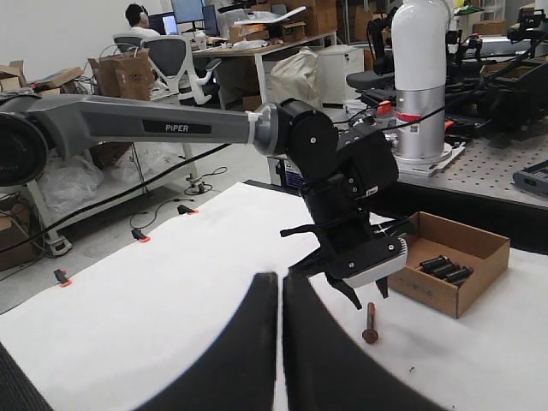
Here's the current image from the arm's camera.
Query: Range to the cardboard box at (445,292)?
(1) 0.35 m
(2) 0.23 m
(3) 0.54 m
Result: 3
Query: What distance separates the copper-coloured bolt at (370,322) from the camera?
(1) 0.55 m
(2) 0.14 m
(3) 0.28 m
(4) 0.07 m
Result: 1
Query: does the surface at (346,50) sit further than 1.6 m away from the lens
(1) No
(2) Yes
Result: 2
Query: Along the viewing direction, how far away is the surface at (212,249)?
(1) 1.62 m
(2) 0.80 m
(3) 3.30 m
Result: 2
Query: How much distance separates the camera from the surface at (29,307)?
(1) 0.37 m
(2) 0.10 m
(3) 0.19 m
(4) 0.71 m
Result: 4
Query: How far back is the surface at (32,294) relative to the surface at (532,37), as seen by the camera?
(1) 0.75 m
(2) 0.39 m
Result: 1
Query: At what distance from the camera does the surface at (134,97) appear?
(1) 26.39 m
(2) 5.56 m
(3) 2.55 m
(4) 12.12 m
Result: 3
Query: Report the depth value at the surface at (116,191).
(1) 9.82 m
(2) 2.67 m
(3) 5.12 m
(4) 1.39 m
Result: 2
